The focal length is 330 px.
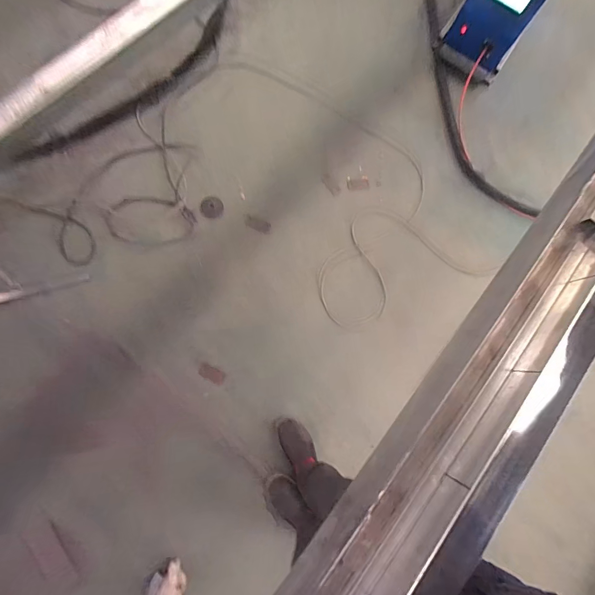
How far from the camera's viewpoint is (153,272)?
3.948 feet

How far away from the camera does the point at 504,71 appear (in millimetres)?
1374

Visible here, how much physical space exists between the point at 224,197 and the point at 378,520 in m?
1.138

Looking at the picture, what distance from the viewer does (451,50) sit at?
137.4 cm

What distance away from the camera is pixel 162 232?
1.209m

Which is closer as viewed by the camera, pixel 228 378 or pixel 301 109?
pixel 228 378

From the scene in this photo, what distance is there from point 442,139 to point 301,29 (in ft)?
2.472

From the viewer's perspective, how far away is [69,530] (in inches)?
41.07

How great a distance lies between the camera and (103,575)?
1.036 m

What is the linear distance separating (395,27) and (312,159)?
73.1 cm

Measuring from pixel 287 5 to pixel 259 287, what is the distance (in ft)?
3.998

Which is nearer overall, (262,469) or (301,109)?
(262,469)

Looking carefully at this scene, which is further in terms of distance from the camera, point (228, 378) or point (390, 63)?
point (390, 63)

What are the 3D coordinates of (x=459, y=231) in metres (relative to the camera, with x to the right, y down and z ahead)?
(0.634, -0.261, 1.312)

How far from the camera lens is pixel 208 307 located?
1197 millimetres

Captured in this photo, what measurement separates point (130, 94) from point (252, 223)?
65.4 cm

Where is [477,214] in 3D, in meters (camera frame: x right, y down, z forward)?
(0.710, -0.328, 1.321)

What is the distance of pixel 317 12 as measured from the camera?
4.665 ft

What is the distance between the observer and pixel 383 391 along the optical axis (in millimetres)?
1227

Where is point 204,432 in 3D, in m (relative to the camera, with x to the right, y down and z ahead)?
(-0.317, 0.460, 1.139)

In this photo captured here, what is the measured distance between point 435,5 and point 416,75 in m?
0.358
